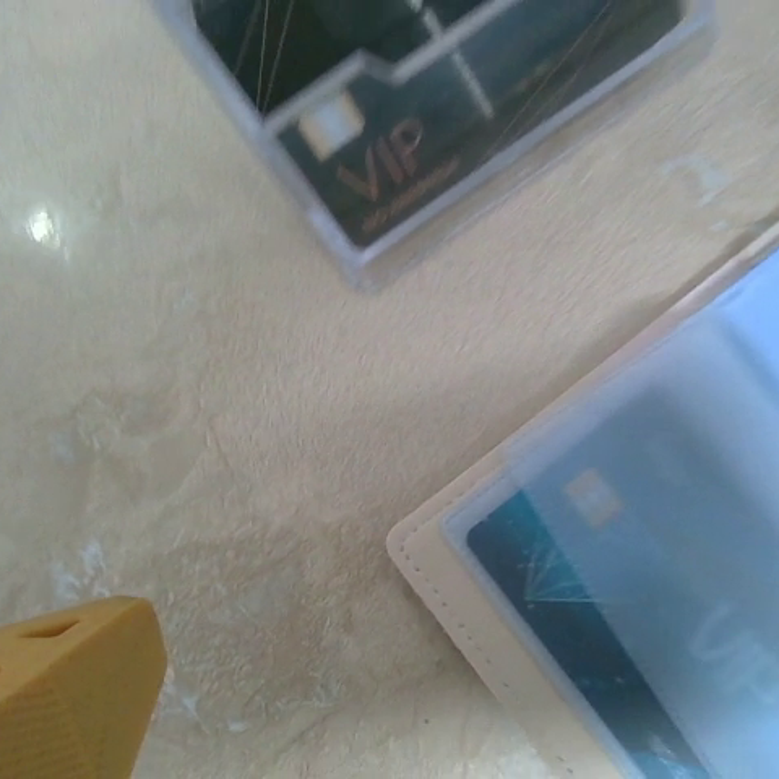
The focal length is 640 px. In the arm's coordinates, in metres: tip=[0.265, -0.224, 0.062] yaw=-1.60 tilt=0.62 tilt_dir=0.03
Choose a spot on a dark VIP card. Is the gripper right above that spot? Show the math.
Dark VIP card: at (372, 164)
Where the gripper would land: (477, 575)
Offset right in the image ~ -0.020 m
Offset up in the image ~ 0.084 m
Image right, in the arm's axes = (cos(yaw), sin(yaw)) = (cos(-1.60), sin(-1.60)) = (-0.029, -1.000)
Image up, in the arm's axes = (-sin(yaw), cos(yaw)) = (1.000, -0.029)
Move = offset right * image right + offset up * image up = -0.020 * (-0.029, -1.000) + 0.084 * (1.000, -0.029) = (0.085, 0.018) m
New position = tip + move = (0.265, -0.224) + (0.085, 0.018) = (0.350, -0.206) m
Distance to move = sqrt(0.085**2 + 0.018**2) = 0.087 m
Lined up (within 0.02 m)? 0.087 >= 0.02, so no
